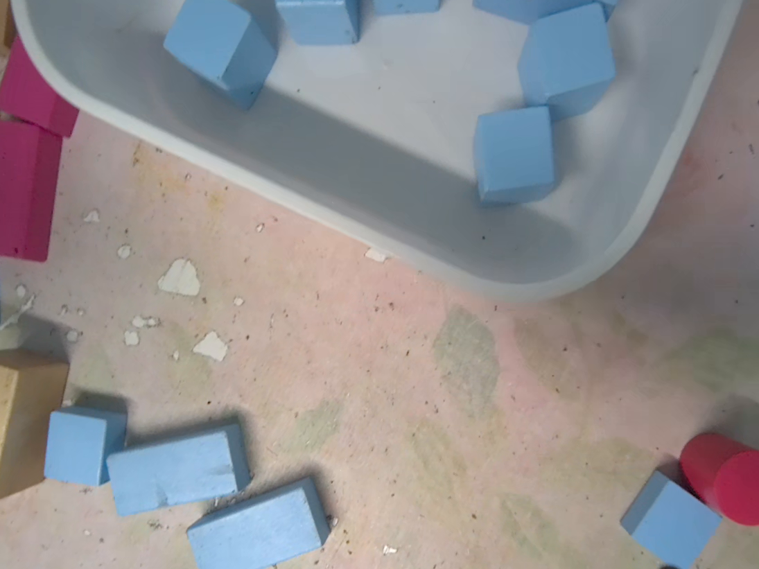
[request] Suppose the gripper picks items starting from the bottom of the frame and working up. Which of the blue block @ (268,529) or the blue cube @ (217,41) does it pick first?
[reply] The blue block
[request] Sweeping a ruler's edge bottom-to-top across the picture, which object does it meet first, the blue block @ (268,529) or the blue cube @ (217,41)?
[reply] The blue block
